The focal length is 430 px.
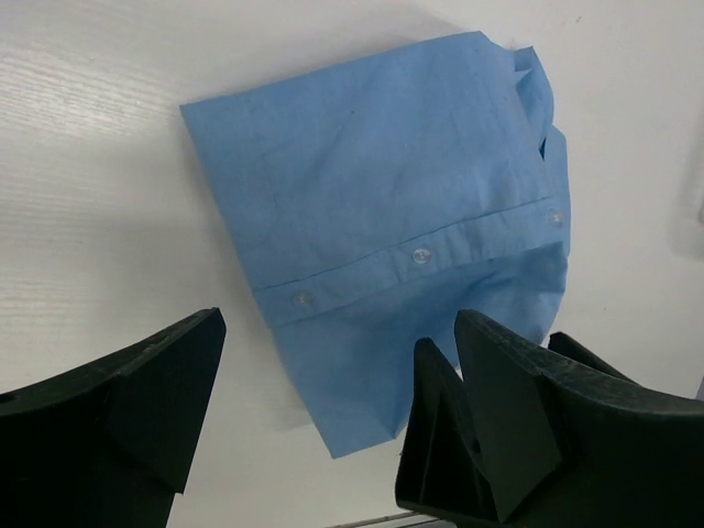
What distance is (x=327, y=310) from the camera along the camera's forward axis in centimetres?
29.2

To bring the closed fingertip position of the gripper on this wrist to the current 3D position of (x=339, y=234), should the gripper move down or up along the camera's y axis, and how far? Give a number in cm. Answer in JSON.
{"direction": "up", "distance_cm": 3.9}

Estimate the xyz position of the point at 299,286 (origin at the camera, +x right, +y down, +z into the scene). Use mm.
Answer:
(-37, 11, 285)

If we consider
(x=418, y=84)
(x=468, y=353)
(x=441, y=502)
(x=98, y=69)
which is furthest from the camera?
(x=418, y=84)

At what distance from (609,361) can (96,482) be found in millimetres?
589

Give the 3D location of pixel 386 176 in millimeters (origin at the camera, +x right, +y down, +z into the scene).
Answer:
(21, -62, 283)

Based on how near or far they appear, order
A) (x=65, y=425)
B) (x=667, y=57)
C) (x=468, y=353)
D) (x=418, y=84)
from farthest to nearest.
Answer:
(x=667, y=57), (x=418, y=84), (x=468, y=353), (x=65, y=425)

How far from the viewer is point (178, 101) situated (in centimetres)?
26.5

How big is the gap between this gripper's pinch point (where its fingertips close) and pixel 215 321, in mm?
41

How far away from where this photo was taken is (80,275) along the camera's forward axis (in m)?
0.267

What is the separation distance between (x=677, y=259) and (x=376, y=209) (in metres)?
0.470

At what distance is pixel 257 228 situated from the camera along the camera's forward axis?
274 mm

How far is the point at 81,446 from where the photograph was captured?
74 mm

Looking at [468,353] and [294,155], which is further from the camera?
[294,155]

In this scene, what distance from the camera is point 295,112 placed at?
267 millimetres

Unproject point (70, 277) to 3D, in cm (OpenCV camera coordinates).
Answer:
(-17.7, 0.5, 26.5)

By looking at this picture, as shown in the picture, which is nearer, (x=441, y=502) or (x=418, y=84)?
(x=441, y=502)

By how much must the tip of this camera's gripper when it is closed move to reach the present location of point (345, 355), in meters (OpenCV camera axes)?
(-0.001, 0.044, 0.156)

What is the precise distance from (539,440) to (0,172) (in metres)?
0.294

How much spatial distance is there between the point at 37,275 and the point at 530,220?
1.029ft

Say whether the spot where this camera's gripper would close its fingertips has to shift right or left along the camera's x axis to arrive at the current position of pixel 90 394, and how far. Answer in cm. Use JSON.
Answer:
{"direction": "left", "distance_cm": 4.3}

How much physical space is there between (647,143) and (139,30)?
1.596ft

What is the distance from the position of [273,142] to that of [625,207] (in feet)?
1.324

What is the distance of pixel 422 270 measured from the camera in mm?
291

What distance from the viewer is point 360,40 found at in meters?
0.301

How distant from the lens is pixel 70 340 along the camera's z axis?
10.78 inches

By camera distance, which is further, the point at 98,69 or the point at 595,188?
the point at 595,188
